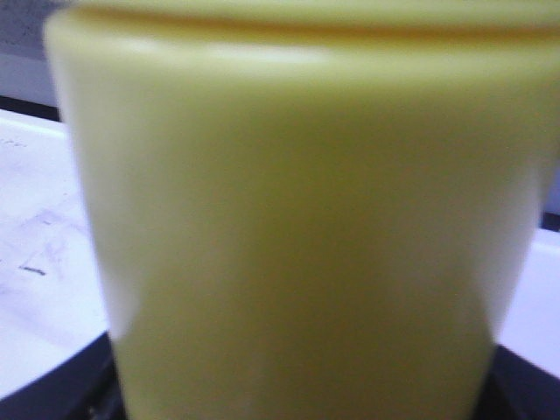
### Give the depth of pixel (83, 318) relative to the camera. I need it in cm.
19.3 cm.

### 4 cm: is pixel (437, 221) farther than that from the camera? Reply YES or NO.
YES.

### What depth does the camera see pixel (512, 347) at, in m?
0.198 m.

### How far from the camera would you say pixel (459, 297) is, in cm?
8.7 cm.

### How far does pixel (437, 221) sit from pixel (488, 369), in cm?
2.7 cm.

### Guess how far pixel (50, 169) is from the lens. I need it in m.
0.287 m.

